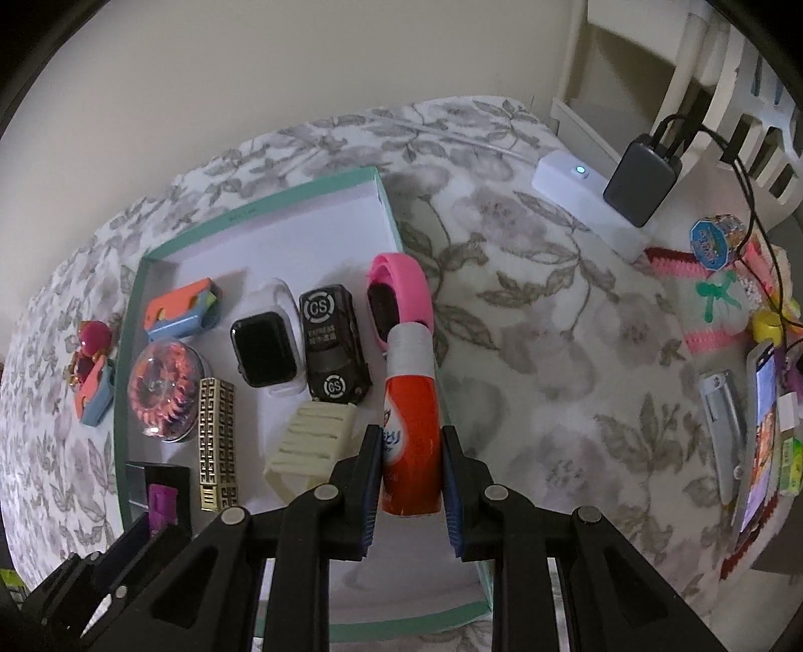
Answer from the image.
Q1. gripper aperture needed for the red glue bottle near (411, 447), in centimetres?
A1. Looks like 2.1 centimetres.

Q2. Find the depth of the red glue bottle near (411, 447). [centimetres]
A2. The red glue bottle near (411, 447) sits about 10.4 centimetres away.

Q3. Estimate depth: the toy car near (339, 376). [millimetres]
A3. 159 millimetres or so.

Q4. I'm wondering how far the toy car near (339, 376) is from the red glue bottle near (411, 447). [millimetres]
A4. It comes to 69 millimetres.

